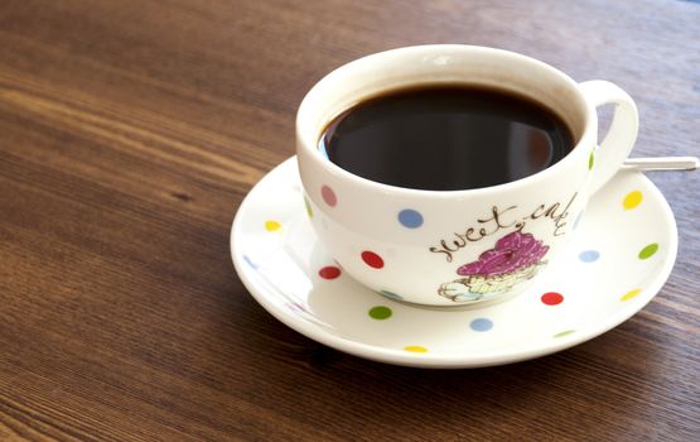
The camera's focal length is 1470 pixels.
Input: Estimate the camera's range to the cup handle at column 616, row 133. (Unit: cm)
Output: 52.5 cm
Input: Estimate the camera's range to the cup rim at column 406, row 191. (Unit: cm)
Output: 46.4 cm
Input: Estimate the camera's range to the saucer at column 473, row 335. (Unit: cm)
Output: 49.0 cm
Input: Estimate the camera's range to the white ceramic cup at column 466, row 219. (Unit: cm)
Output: 46.4 cm
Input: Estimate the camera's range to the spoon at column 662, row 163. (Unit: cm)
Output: 53.3 cm
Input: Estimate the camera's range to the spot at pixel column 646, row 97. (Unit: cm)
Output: 60.9 cm
